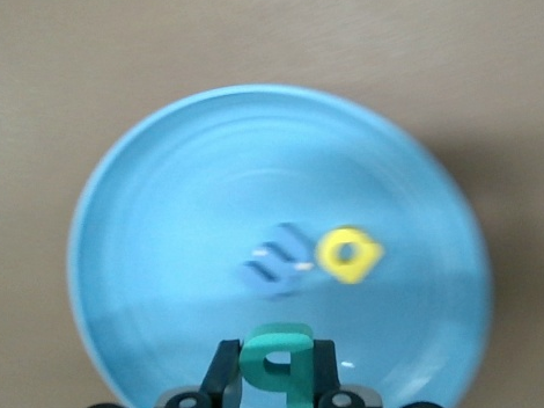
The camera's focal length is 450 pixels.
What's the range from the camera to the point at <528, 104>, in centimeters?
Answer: Estimated at 18.8cm.
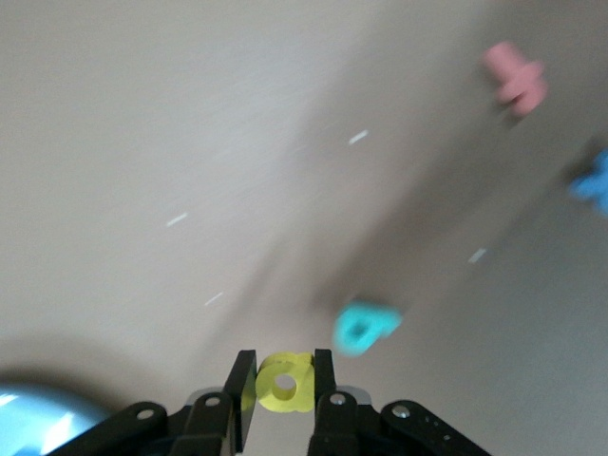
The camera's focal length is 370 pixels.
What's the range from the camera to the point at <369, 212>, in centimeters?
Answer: Estimated at 19.2cm.
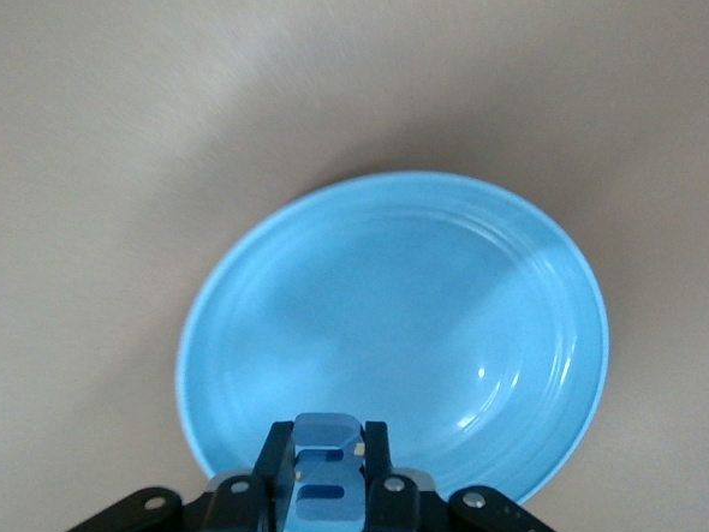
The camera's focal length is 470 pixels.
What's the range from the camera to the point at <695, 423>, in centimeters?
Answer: Estimated at 26.7cm.
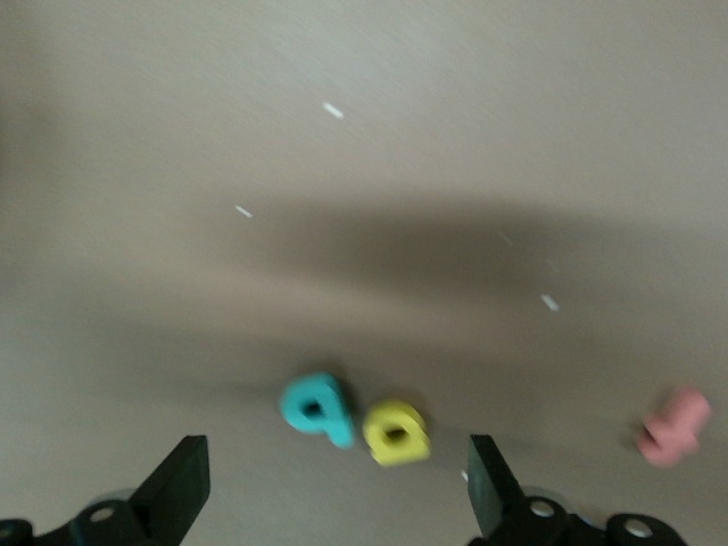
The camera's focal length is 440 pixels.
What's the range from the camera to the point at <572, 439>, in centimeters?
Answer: Estimated at 18.6cm.
